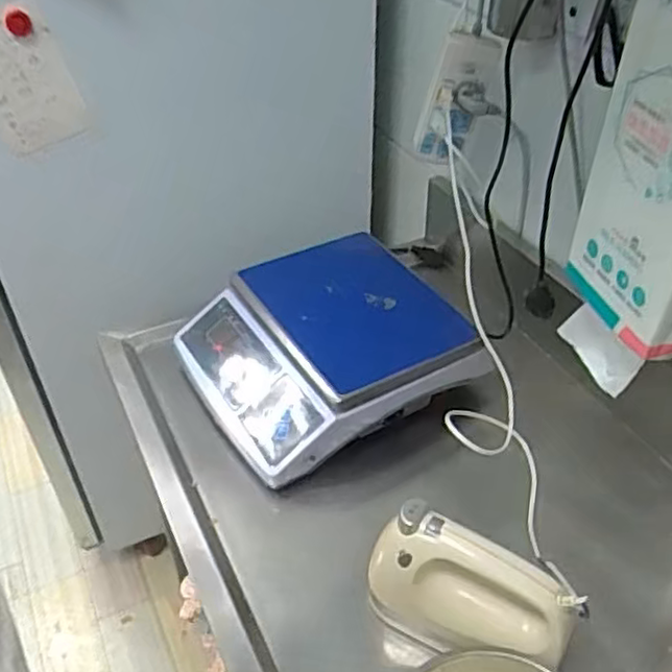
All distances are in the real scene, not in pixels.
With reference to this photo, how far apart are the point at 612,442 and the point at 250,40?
2.534 ft

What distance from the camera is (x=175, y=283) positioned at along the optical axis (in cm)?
156.8

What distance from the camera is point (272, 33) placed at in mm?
1038

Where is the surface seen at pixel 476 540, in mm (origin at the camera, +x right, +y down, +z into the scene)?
(128, 185, 634)

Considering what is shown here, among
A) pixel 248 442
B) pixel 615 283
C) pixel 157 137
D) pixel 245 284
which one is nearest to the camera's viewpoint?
pixel 615 283

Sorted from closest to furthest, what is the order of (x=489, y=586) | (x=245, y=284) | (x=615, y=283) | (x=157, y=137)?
(x=489, y=586), (x=615, y=283), (x=245, y=284), (x=157, y=137)

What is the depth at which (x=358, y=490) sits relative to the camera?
0.91 metres

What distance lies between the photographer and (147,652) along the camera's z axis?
1.43 m

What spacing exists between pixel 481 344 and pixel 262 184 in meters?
0.67

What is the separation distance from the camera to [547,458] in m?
0.90

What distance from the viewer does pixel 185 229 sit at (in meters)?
1.47

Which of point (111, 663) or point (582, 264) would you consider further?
point (111, 663)

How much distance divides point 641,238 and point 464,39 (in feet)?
1.21

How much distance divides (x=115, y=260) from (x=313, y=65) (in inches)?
26.03

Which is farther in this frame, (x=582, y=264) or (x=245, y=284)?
(x=245, y=284)

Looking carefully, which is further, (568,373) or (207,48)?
(207,48)

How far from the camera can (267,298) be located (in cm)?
93.8

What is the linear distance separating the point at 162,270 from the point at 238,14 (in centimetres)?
67.3

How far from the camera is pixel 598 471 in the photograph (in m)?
0.87

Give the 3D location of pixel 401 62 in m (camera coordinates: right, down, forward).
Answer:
(0.105, -0.439, 1.128)

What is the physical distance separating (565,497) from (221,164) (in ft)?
2.83

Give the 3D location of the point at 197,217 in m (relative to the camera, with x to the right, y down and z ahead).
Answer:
(-0.281, -0.241, 1.443)

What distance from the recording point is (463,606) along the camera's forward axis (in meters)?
0.66
